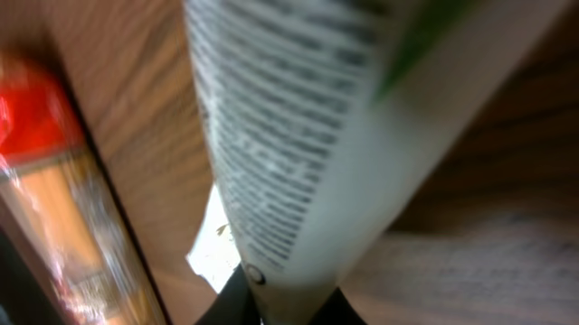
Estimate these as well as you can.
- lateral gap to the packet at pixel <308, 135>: 0.5 centimeters to the right
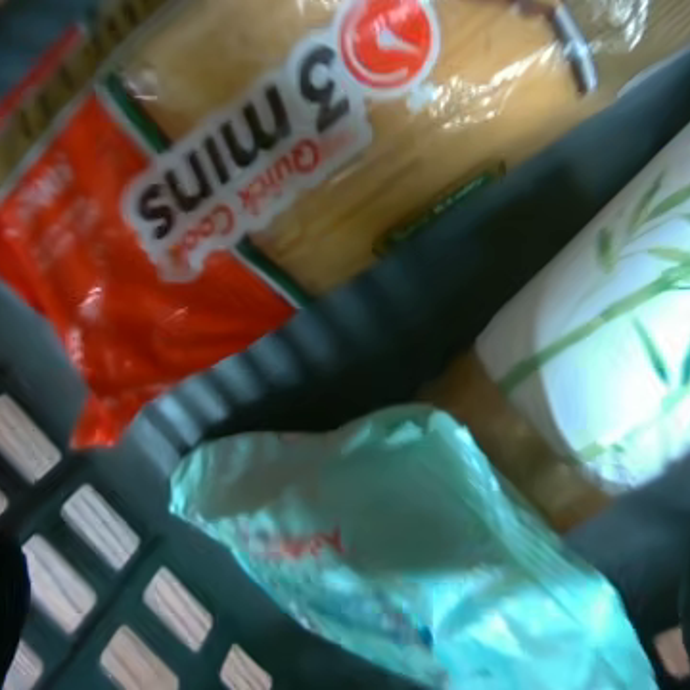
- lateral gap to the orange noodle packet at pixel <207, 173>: 2.7 centimeters to the left
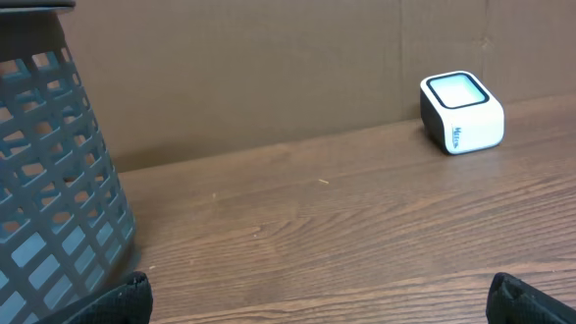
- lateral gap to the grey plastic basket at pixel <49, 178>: 22.0 centimeters to the left
